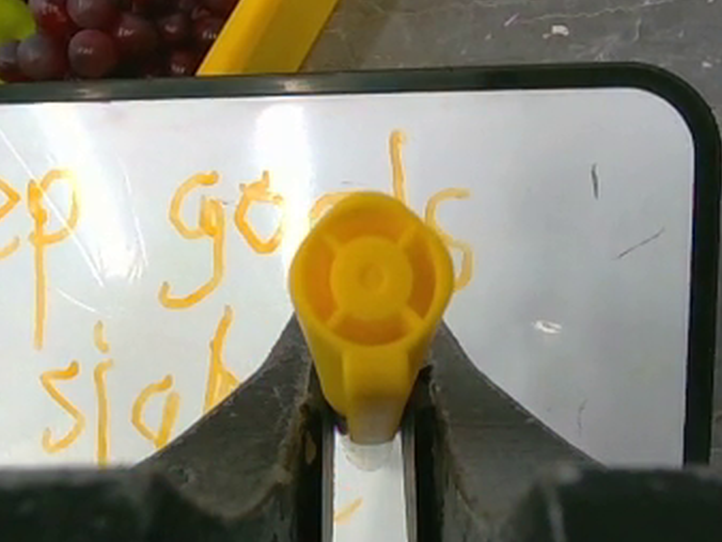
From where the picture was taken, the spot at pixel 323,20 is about 0.398 meters away.
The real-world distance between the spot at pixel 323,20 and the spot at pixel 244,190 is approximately 0.208 meters.
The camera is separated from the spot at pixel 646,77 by 0.178 meters.
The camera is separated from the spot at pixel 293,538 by 0.071 meters.
